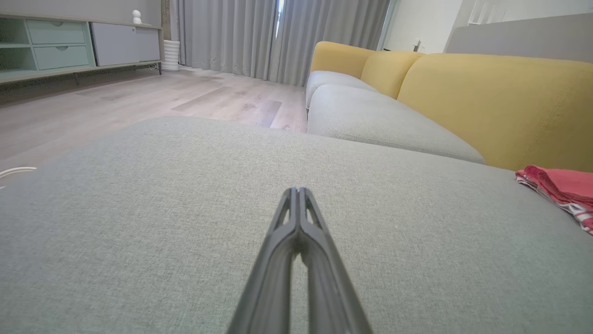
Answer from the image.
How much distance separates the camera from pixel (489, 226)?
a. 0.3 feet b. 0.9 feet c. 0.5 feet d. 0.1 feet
b. 0.9 feet
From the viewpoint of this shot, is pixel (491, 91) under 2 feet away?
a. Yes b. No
b. No
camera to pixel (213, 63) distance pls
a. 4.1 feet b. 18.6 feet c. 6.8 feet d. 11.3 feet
d. 11.3 feet
